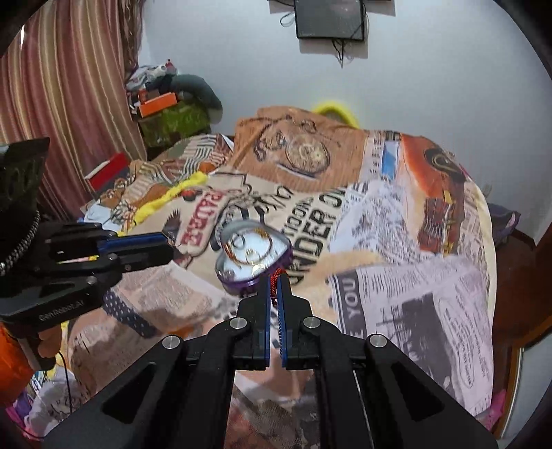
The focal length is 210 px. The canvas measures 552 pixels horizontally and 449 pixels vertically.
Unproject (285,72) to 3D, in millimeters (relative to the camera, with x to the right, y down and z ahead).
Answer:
(104, -1017, 1115)

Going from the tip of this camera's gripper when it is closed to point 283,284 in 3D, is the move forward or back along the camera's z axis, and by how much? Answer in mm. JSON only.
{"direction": "back", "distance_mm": 20}

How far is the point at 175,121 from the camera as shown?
132.5 cm

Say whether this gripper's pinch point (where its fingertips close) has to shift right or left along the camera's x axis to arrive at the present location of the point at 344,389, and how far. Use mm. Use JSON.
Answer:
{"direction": "right", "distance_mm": 20}

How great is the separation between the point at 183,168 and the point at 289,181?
2.143ft

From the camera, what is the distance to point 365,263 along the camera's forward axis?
0.760 feet

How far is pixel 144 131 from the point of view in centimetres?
142.0

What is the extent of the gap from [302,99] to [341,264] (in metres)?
1.323

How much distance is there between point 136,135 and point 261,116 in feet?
4.787

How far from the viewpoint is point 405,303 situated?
8.03 inches

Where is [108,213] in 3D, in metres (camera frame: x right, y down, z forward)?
(-0.637, -0.057, 0.672)

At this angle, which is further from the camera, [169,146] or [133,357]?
[169,146]

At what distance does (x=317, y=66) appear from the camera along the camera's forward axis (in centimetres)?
100.3

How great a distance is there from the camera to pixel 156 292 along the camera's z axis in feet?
0.854

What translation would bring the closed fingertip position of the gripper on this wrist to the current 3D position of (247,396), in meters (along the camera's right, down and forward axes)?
(-0.019, 0.106, 0.010)

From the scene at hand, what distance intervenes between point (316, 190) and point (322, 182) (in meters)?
0.035

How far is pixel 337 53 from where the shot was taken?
0.887 metres

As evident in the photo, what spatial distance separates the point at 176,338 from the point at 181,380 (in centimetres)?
1.7

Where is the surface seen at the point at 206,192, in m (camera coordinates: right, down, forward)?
(-0.125, -0.071, 0.406)

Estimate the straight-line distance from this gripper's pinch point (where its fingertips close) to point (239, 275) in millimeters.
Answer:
129

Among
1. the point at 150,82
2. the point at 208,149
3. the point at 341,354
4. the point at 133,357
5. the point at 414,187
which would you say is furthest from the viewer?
the point at 150,82

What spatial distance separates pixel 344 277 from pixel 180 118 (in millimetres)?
1624

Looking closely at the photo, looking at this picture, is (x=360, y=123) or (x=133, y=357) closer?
(x=133, y=357)

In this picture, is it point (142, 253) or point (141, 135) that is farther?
point (141, 135)

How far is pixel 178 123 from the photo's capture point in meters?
1.357

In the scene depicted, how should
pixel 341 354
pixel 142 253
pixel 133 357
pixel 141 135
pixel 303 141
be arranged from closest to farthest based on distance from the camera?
pixel 341 354 → pixel 142 253 → pixel 133 357 → pixel 303 141 → pixel 141 135

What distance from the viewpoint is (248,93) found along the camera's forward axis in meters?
1.333
